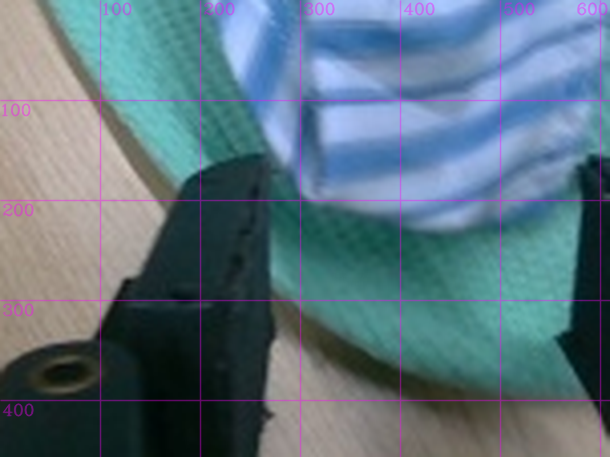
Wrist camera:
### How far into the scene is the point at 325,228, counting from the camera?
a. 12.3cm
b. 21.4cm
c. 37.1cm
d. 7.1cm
a.

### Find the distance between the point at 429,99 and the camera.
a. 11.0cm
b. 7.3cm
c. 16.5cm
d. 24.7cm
a.

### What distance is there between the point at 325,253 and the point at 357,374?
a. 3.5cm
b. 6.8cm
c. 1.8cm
c.

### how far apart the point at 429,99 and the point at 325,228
2.5cm

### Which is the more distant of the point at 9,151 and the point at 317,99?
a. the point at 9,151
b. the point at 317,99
a.

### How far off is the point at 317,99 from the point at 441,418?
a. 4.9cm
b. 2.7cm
a.

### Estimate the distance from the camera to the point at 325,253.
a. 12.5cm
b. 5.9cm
a.

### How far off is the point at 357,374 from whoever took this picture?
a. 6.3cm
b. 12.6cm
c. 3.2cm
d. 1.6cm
b.

